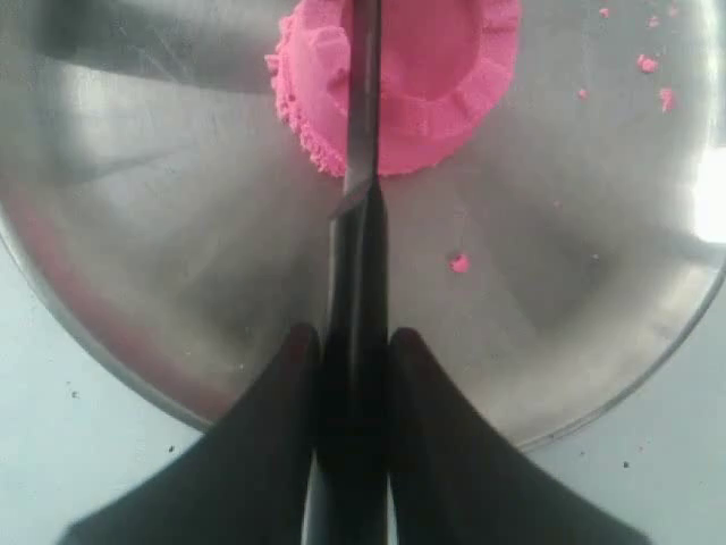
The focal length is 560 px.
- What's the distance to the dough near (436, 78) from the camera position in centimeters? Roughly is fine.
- 15 centimeters
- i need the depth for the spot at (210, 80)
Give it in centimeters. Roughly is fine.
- 18 centimeters
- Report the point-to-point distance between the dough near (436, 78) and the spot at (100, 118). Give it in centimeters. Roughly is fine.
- 10 centimeters
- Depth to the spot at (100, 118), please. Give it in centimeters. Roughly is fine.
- 17 centimeters
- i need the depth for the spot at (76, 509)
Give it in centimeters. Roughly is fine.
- 16 centimeters
